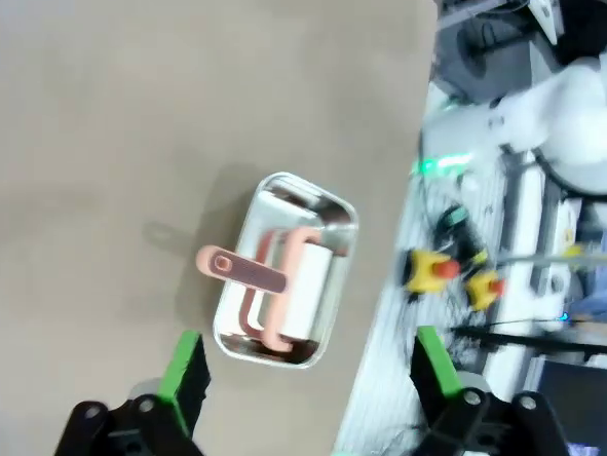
more distant: pixel x=384, y=394 or pixel x=114, y=242: Pixel x=384, y=394.
depth reading for pixel x=161, y=50: 34.6 centimetres.
measured distance pixel x=32, y=273 to pixel x=161, y=50: 25.9 centimetres.
